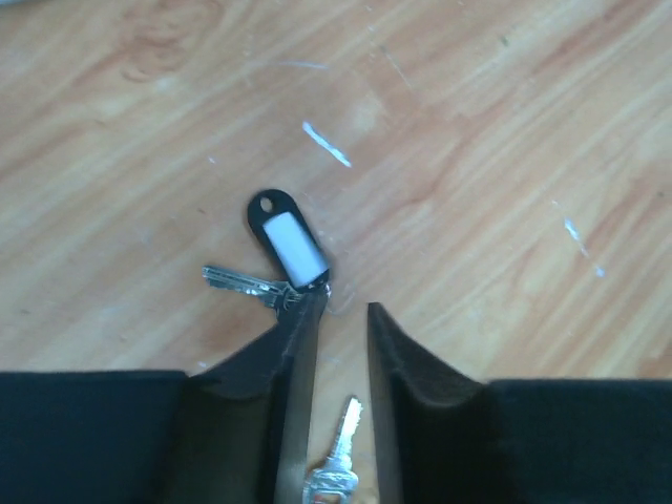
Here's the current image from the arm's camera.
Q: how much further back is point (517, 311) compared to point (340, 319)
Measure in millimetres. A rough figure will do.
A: approximately 30 millimetres
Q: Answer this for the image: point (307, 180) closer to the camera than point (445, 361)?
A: nope
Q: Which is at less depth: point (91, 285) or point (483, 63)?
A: point (91, 285)
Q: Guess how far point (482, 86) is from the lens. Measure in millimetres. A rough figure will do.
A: approximately 199 millimetres
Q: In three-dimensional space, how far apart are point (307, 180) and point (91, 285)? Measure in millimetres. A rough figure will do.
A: approximately 93 millimetres
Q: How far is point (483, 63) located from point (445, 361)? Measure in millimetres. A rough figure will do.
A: approximately 167 millimetres
